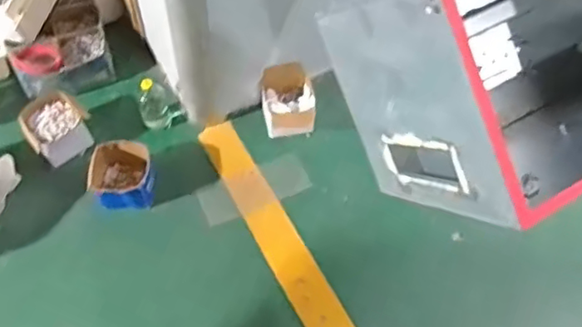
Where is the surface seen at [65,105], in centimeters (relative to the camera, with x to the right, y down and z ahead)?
(-62.2, -16.0, 160.7)

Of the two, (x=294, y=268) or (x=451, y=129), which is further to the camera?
(x=294, y=268)

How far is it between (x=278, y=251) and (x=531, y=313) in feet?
2.167

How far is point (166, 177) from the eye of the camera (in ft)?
5.385

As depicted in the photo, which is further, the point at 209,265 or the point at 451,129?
the point at 209,265

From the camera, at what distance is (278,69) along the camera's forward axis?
5.307 feet

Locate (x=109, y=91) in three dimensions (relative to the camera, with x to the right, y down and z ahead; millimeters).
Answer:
(-547, -218, 1759)

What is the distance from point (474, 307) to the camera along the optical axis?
157.5cm

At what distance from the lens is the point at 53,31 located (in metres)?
1.739

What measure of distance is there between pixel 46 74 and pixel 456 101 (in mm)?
1304

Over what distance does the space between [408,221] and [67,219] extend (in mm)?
873

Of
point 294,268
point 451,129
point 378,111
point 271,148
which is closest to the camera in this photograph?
point 451,129

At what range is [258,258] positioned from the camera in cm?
152.3

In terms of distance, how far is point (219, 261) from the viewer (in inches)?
60.04

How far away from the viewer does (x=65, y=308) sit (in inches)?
57.21

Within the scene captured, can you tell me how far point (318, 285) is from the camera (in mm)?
1487

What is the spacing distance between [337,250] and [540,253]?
0.509 metres

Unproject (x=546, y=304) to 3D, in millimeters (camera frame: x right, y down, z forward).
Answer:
(642, 352, 1538)

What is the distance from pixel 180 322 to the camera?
4.829 feet

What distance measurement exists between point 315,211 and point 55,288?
2.261 feet

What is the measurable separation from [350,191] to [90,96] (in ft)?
2.616

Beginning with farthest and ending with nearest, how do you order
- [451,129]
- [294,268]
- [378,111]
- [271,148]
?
[271,148], [294,268], [378,111], [451,129]

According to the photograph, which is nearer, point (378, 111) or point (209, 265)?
point (378, 111)
